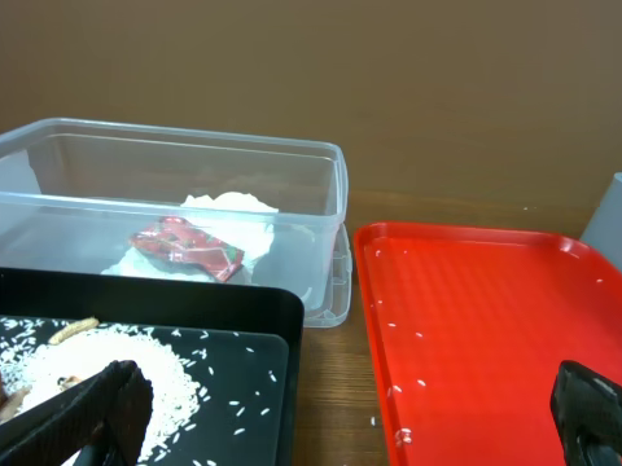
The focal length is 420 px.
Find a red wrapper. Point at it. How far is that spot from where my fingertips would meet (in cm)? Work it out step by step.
Where the fingertips would meet: pixel (348, 383), depth ≈ 9.5 cm
Red wrapper: pixel (171, 241), depth ≈ 31.9 cm
Forward = object depth − fingertip depth = 31.9 − 9.5 = 22.4 cm
Right of the fingertips ≈ -13.7 cm
Down from the fingertips ≈ -2.8 cm
Distance = √(forward² + right² + down²) = √(22.4² + (-13.7)² + (-2.8)²) = 26.4 cm
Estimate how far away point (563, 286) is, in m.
0.455
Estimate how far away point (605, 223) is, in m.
0.503
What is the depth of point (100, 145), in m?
0.432
